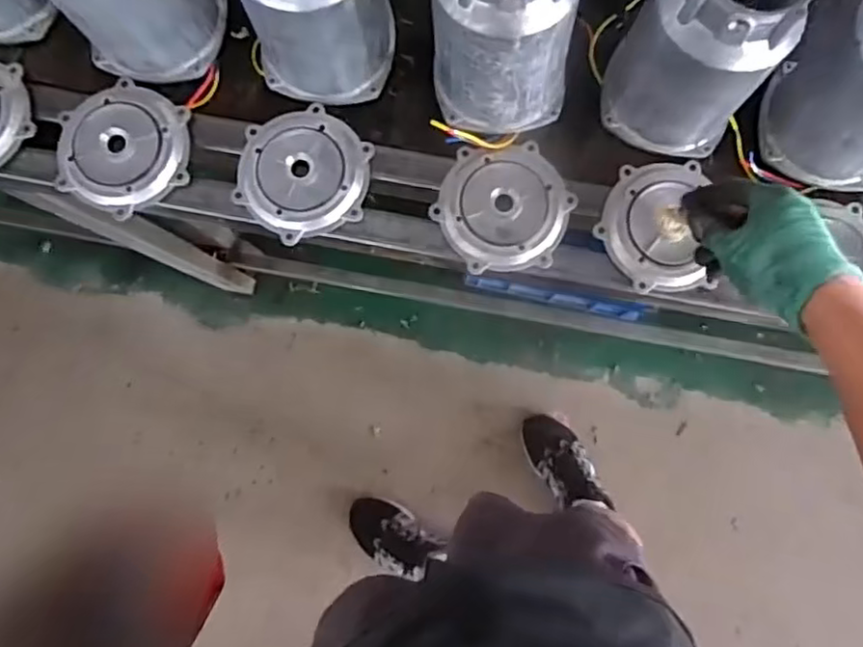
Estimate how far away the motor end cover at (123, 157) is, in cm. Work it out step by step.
Edge pixels: (122, 81), (122, 217)
Real span: about 13.4 cm
Span in pixels = 217 - 81 = 136 px
Focal length: about 650 px
Distance = focal length * real span / span in pixels = 650 * 13.4 / 136 = 64.0 cm
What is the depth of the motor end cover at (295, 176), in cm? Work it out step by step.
Edge pixels: (236, 176), (371, 176)
Real span: about 13.2 cm
Span in pixels = 371 - 236 = 135 px
Distance = focal length * real span / span in pixels = 650 * 13.2 / 135 = 63.6 cm
